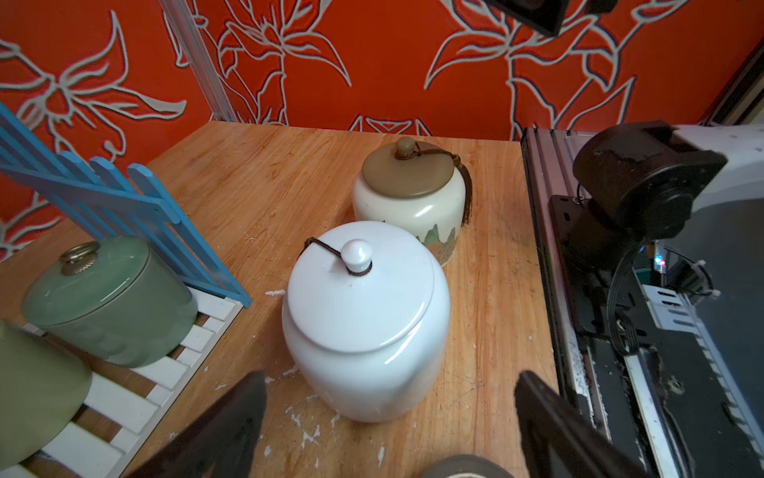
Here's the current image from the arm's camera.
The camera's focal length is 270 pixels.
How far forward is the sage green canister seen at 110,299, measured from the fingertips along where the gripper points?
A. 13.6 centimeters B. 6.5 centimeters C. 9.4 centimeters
C
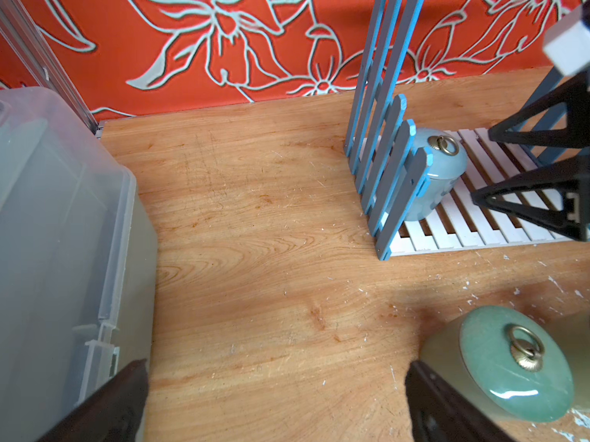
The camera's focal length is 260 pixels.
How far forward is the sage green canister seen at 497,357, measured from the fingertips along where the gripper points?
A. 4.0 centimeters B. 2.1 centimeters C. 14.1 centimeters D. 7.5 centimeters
D
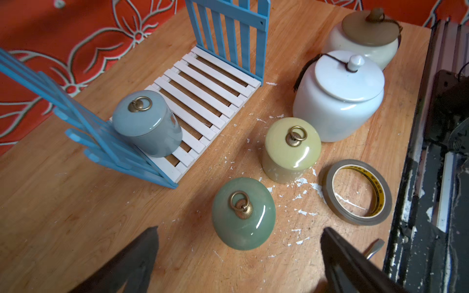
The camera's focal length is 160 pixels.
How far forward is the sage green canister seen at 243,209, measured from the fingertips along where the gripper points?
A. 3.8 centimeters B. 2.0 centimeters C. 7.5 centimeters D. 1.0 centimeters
C
